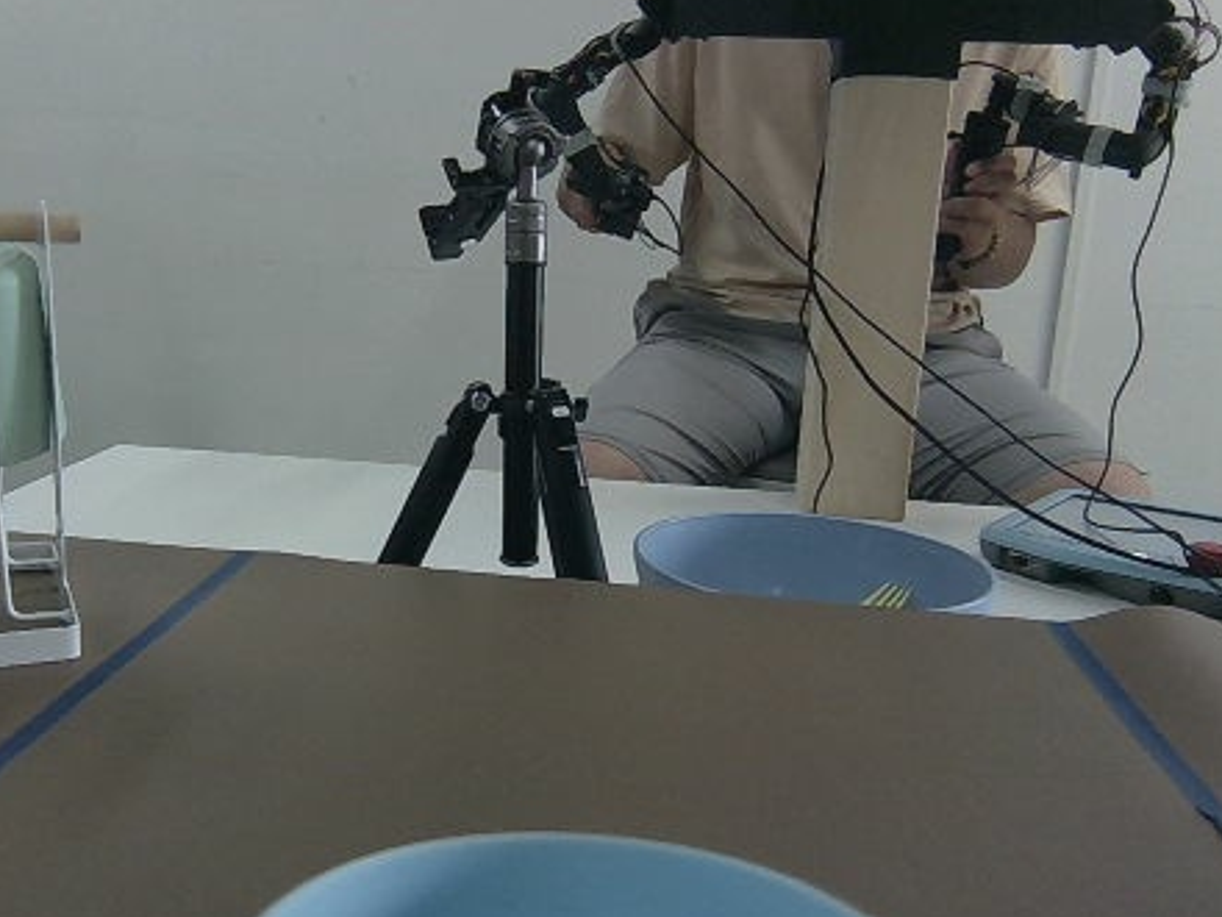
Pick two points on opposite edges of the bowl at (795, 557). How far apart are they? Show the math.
Real size ≈ 19.7 cm
Edge pixels: (634, 543), (988, 572)
Size in the image = √((988 − 634)² + (572 − 543)²) = 355 px
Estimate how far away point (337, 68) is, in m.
2.460
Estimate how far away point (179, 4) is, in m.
2.467
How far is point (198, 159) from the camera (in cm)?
253.9
